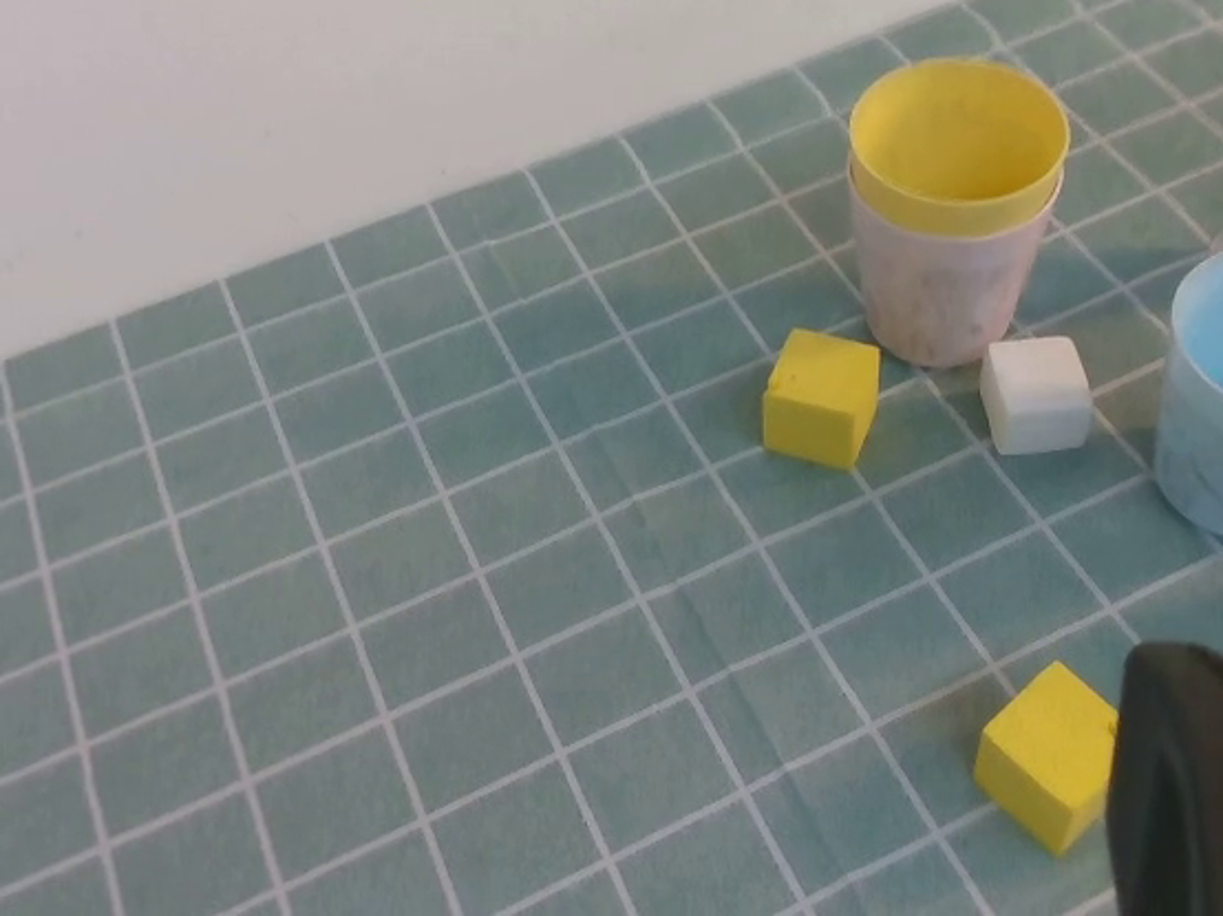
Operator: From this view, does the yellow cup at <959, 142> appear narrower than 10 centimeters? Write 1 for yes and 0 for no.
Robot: 1
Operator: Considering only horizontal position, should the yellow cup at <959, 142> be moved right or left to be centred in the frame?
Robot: Left
